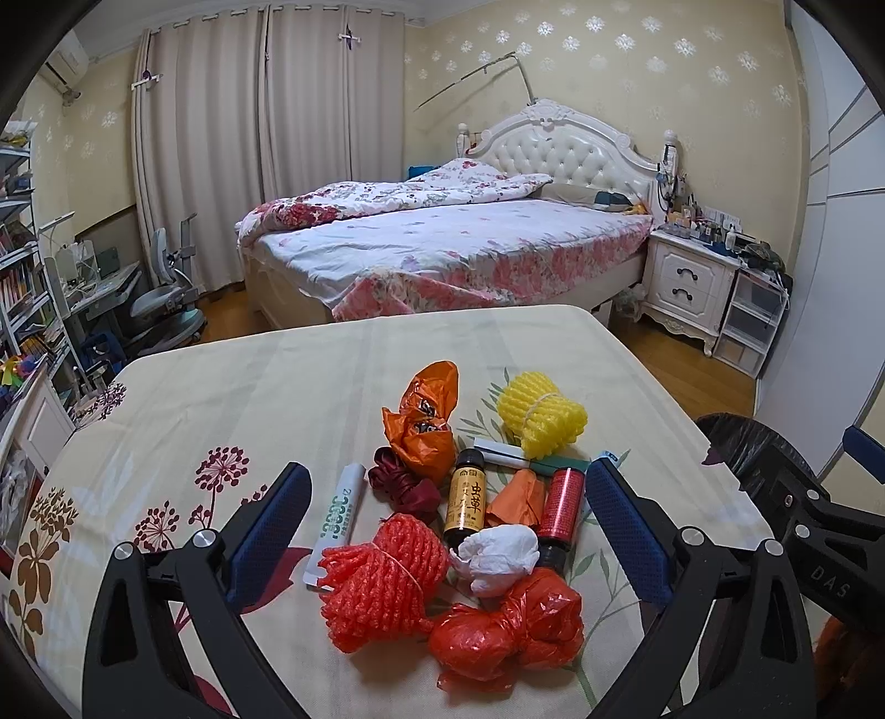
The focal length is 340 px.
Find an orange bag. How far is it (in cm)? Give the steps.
Pixel: (419, 435)
Opposite edges: (383, 421), (447, 423)
Span in the image = √((447 − 383)² + (423 − 421)²) = 64 px
Real span ≈ 4.7 cm
Depth = focal length × real span ÷ span in the image = 340 × 4.7 ÷ 64 = 25.0 cm
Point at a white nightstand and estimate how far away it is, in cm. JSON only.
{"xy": [690, 280], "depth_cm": 141.5}
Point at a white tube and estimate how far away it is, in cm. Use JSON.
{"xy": [336, 530], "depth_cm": 19.2}
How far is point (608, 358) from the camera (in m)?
0.362
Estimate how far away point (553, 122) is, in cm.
188.4
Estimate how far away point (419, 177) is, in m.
2.255
